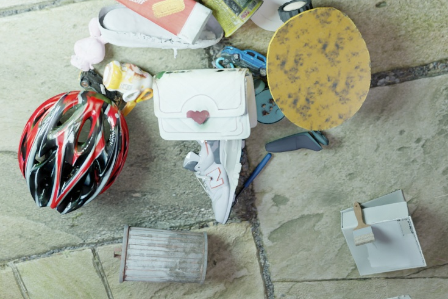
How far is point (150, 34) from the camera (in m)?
1.069
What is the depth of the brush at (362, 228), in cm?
130.2
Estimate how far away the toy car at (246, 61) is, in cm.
116.3
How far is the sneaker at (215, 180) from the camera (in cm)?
125.7
